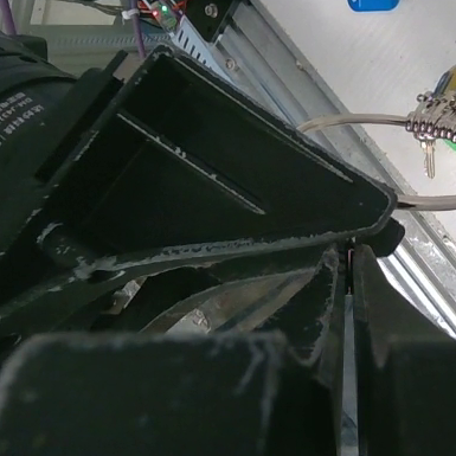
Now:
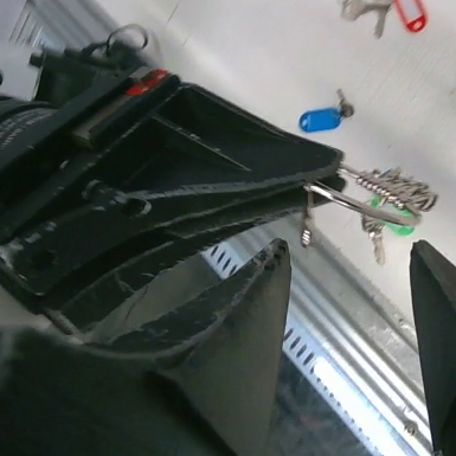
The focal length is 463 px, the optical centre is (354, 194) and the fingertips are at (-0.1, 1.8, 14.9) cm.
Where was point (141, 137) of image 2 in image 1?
[105, 143]
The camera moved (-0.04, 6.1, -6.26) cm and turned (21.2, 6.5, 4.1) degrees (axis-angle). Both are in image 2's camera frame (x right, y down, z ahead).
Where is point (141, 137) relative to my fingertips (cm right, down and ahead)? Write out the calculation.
In image 1: (105, 143)
Lens distortion: small
Corrected for the turn = (105, 143) rotated by (-21.2, -6.5, -4.1) degrees = (24, 343)
Disparity in y = 343 − 137 = 206 px
Pixels from centre = 343 − 194 = 149 px
Depth = (focal length × move down − pixels from centre × move ahead) / disparity = (463 × 6.1 − 149 × (-6.26)) / 206 = (2824.3 − (-932.74)) / 206 = 3757.04 / 206 = 18.2 cm
Right of the camera = (x − centre x) × depth / focal length = (141 − 354) × 18.2 / 463 = -8.4 cm
Down from the camera = (y − centre y) × depth / focal length = (137 − 194) × 18.2 / 463 = -2.2 cm
From the fingertips = (right, down, depth) − fingertips = (-8.4, -2.2, 18.2) − (-0.1, 1.8, 14.9) = (-8.3, -4.0, 3.3) cm
Between the fingers? no
